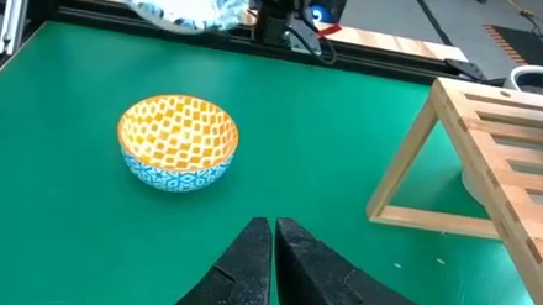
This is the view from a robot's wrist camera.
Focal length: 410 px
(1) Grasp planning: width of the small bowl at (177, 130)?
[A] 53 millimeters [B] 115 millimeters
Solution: [B]
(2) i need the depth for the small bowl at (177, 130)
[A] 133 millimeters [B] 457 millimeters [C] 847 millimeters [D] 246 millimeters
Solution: [B]
